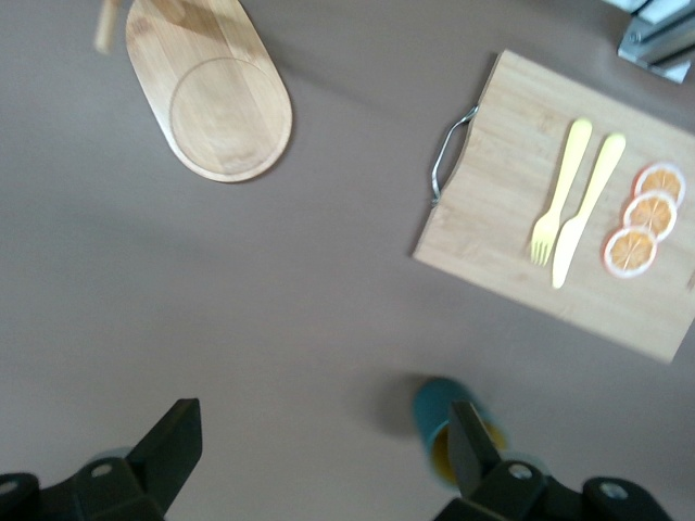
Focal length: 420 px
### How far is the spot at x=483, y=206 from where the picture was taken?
The spot at x=483, y=206 sits about 18.0 in away.

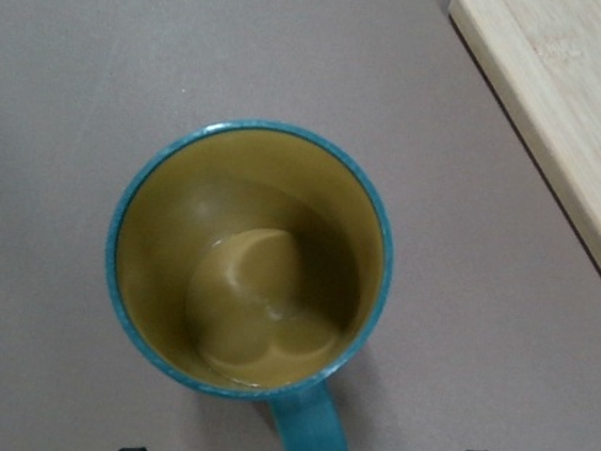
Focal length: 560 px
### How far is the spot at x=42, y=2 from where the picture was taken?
The spot at x=42, y=2 sits about 12.0 in away.

